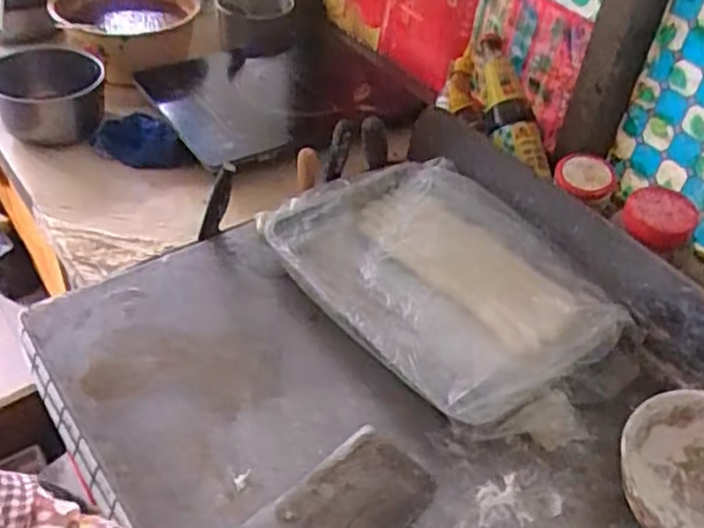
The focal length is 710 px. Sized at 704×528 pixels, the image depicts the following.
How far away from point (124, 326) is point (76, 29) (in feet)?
1.874

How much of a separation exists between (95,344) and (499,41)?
0.757 meters

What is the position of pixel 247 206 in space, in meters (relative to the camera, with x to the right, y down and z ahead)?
(-0.147, -0.081, 0.998)

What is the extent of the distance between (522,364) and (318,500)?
26.2 centimetres

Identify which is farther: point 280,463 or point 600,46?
point 600,46

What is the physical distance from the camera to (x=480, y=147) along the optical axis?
1.046 meters

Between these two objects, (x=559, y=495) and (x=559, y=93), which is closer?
(x=559, y=495)

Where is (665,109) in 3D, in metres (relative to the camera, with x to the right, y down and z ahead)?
(0.404, -0.199, 0.914)

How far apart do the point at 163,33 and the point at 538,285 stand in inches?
29.51

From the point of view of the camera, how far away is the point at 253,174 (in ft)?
3.331

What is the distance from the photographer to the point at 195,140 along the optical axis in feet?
3.534

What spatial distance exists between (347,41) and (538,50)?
15.22 inches

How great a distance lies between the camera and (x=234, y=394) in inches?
30.12

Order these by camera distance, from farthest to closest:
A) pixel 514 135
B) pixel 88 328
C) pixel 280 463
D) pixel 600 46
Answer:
pixel 514 135, pixel 600 46, pixel 88 328, pixel 280 463

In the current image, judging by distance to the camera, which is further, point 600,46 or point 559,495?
point 600,46

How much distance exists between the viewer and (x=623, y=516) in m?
0.703

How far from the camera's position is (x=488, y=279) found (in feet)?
2.956

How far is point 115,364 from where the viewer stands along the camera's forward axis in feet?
2.557

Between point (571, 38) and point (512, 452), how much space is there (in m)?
0.584

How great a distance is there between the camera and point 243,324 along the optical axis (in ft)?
2.752

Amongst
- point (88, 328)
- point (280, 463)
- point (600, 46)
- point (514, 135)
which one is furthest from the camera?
point (514, 135)

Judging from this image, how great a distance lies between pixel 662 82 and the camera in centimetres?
90.1

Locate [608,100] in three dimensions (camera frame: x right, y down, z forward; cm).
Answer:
(34.8, -22.3, 96.4)
